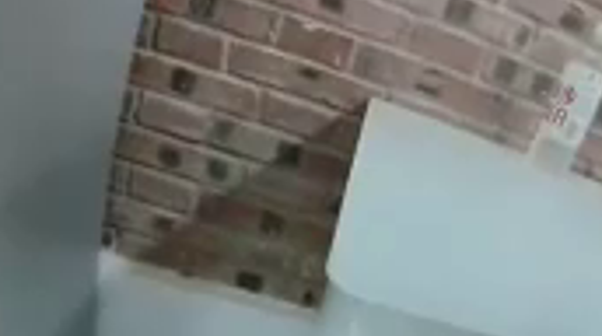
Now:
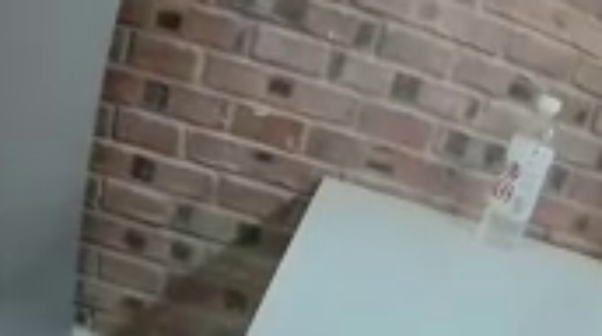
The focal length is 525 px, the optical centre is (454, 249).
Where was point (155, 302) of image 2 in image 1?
[186, 222]
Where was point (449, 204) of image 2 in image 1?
[495, 132]
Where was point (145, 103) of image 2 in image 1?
[190, 13]
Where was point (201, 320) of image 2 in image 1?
[234, 242]
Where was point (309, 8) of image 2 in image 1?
out of view
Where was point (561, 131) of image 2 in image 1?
out of view
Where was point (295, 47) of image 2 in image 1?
out of view
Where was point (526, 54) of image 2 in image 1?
out of view
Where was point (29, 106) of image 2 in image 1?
out of view
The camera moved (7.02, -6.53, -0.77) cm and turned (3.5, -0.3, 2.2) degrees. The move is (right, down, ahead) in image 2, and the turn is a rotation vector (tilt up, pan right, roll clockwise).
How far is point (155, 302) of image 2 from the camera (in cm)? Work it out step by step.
Same point in image 1: (186, 222)
Lens distortion: too large to triangulate
Depth by eye ~ 81.7 cm
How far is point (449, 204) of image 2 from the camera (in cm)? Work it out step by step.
Same point in image 1: (495, 132)
Lens distortion: small
With the camera's turn undone = (495, 132) rotated by (-3.5, 0.3, -2.2) degrees = (493, 164)
Parallax in x = 493 - 449 = 44 px
Pixels from centre = 493 - 454 = 39 px
Depth = (focal length * move right - pixels from centre * move ahead) / parallax = (525 * 7.02 - 39 * (-0.77)) / 44 = (3685.5 - (-30.03)) / 44 = 3715.53 / 44 = 84.4 cm
